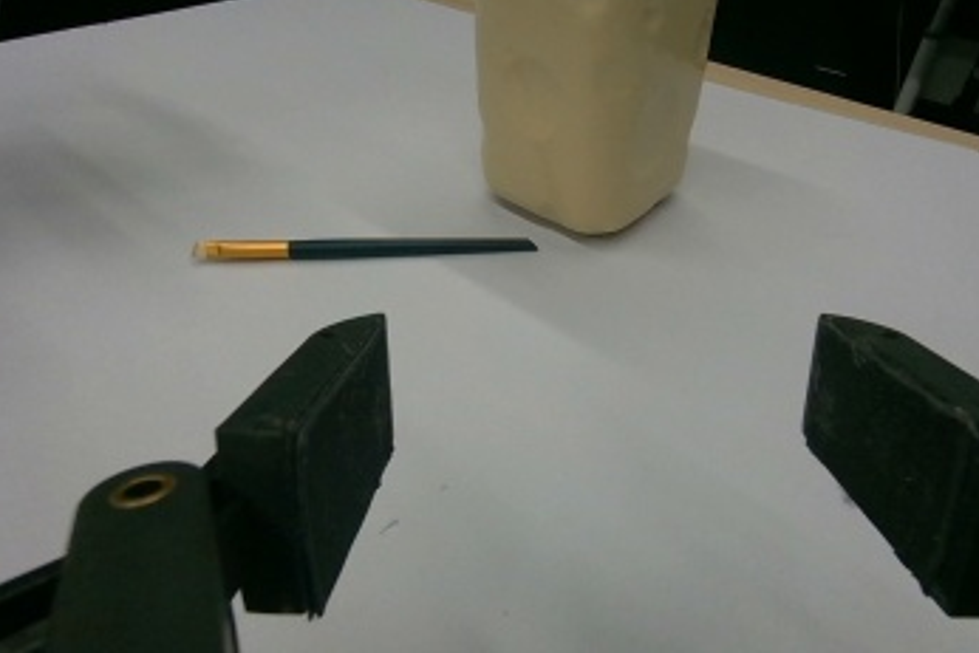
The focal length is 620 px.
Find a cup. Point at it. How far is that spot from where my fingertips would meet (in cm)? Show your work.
Where the fingertips would meet: at (593, 360), depth ≈ 11.2 cm
Cup: at (589, 38), depth ≈ 22.4 cm
Forward = object depth - fingertip depth = 22.4 - 11.2 = 11.2 cm
Right of the fingertips ≈ 0.8 cm
Down from the fingertips ≈ -10.9 cm
Straight-line distance = sqrt(forward^2 + right^2 + down^2) = sqrt(11.2^2 + 0.8^2 + (-10.9)^2) = 15.6 cm
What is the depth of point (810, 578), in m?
0.17
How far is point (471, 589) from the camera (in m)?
0.16
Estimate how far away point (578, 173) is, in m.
0.26
